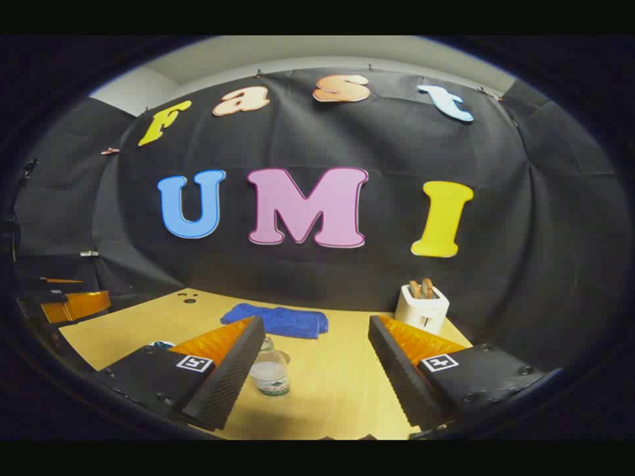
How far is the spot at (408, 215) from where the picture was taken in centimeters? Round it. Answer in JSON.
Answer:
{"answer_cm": 64}
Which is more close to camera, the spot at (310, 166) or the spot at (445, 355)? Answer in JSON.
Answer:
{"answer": "spot at (445, 355)"}
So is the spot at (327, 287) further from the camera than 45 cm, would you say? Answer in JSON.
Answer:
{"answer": true}
